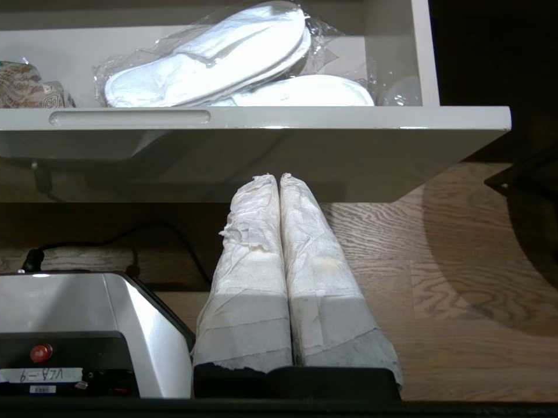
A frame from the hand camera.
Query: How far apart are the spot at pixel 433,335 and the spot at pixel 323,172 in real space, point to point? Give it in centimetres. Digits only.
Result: 60.1
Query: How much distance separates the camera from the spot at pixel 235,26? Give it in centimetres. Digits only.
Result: 47.2
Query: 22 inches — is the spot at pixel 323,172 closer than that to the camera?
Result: Yes.
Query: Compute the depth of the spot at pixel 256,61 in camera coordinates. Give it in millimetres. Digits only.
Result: 458
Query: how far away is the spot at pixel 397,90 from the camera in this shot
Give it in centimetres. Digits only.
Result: 39.6
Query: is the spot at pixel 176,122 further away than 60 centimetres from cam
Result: No.
